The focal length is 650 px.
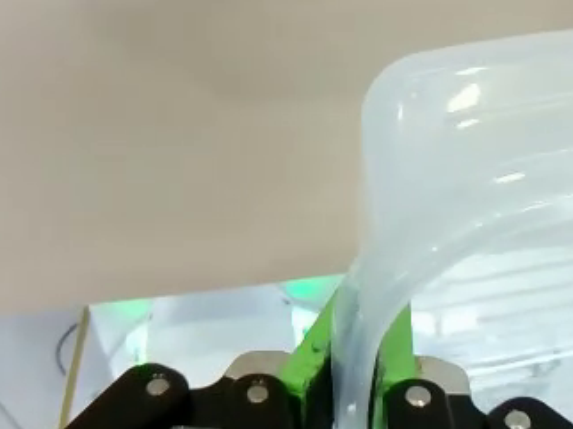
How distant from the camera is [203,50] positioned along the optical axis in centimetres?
33.5

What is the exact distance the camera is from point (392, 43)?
35.4cm

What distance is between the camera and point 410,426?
10.3 centimetres

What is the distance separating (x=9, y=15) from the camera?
30.2 cm

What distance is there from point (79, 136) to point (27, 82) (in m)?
0.042

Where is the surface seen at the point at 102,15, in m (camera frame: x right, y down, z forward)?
(-0.096, -0.101, 0.313)

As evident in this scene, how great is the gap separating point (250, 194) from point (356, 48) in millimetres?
107

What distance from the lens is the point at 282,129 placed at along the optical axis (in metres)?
0.368

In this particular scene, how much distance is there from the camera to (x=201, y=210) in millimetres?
384

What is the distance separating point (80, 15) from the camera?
1.018ft

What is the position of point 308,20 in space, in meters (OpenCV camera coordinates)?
(0.012, -0.105, 0.338)

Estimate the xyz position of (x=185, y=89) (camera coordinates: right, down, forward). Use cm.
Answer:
(-5.5, -6.7, 34.3)

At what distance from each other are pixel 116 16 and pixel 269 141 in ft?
0.370

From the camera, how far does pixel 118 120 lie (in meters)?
0.343

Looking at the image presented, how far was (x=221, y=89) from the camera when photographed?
1.139ft
